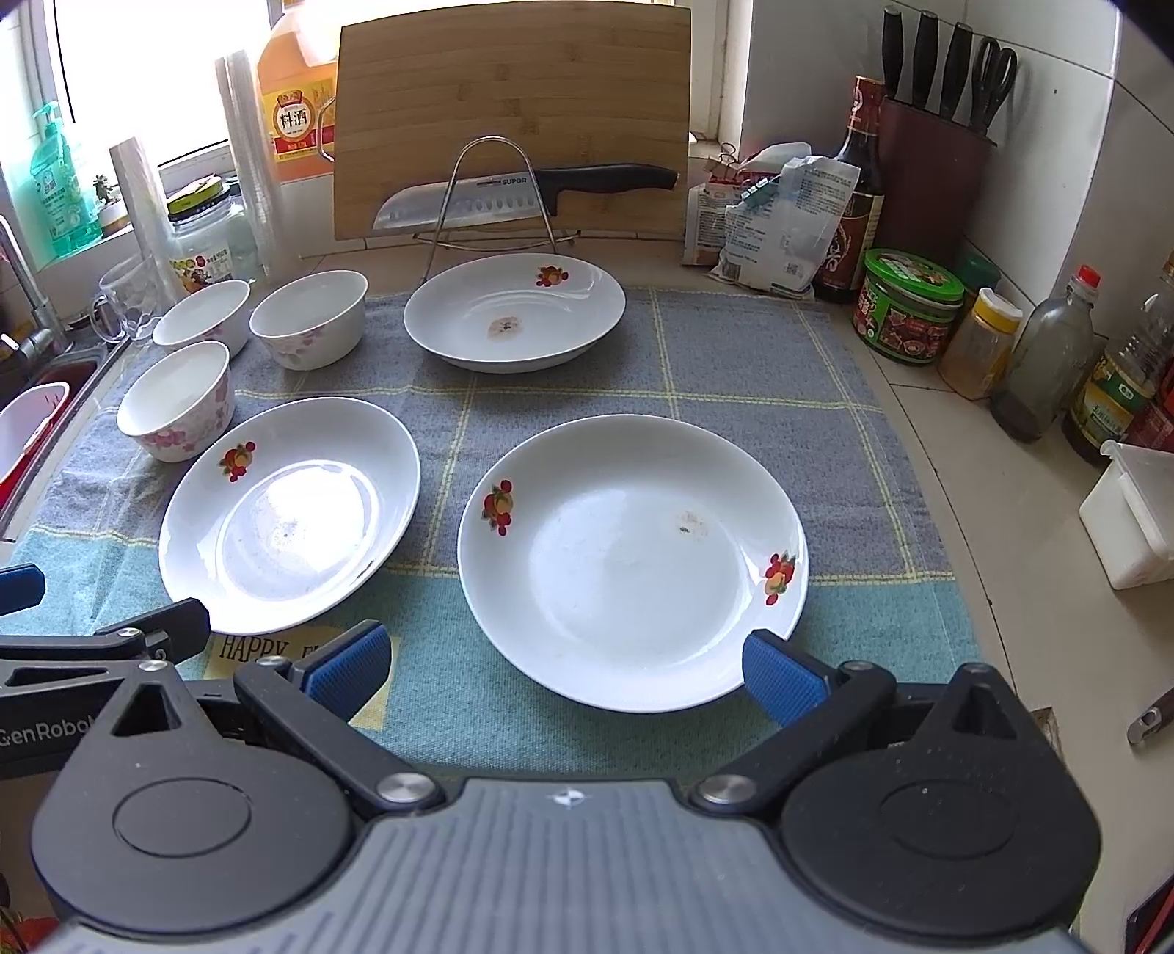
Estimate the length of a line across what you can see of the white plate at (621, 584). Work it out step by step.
Real span: about 17.6 cm
Opposite edges: (458, 563), (808, 563)
Span in pixels = 808 - 458 = 350 px
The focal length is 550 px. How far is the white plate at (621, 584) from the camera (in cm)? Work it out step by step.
Depth = focal length * real span / span in pixels = 550 * 17.6 / 350 = 27.7 cm
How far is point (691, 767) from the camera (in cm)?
22.6
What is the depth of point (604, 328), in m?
0.398
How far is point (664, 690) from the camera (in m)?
0.234
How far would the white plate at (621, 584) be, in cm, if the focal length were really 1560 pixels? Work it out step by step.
Depth = focal length * real span / span in pixels = 1560 * 17.6 / 350 = 78.4 cm
